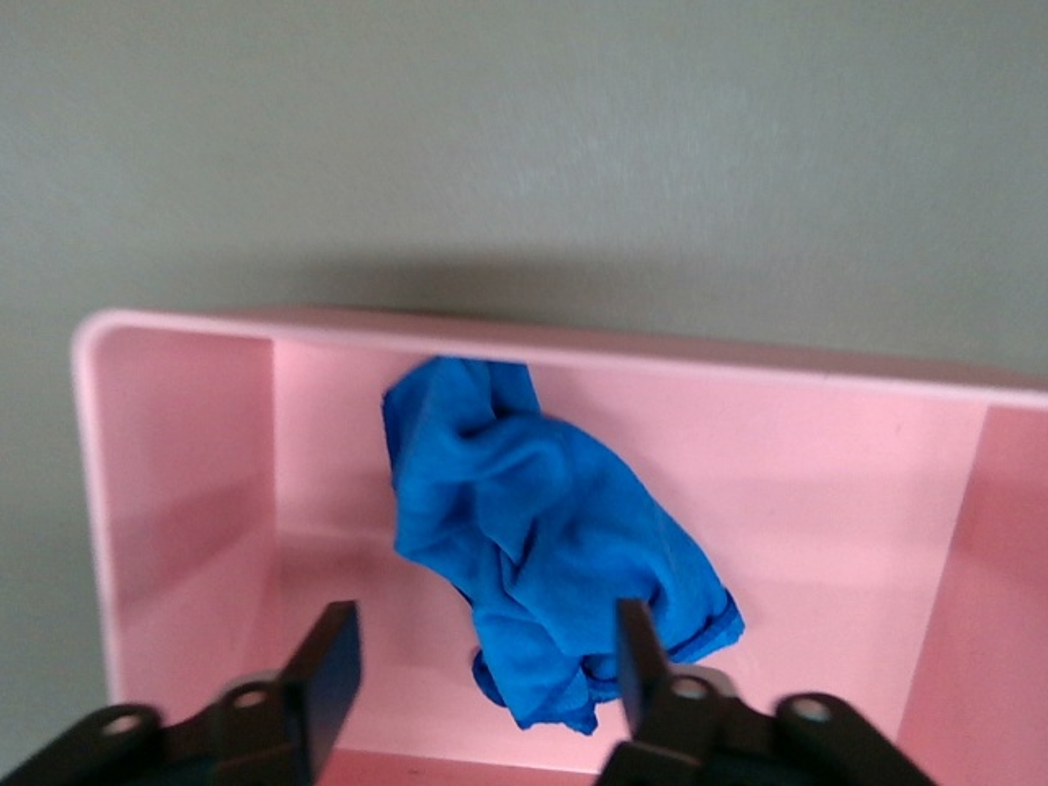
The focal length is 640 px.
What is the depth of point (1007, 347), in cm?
25.5
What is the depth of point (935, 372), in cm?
21.2
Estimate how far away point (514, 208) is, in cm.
25.0
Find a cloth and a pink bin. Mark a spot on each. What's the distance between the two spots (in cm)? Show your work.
Cloth: at (514, 506), depth ≈ 23.5 cm
Pink bin: at (863, 495), depth ≈ 27.2 cm
Offset across the image ≈ 15.0 cm
Depth offset = 27.2 - 23.5 = 3.7 cm
Total distance = √(offset across the image² + depth offset²) = √(15.0² + 3.7²) = 15.4 cm
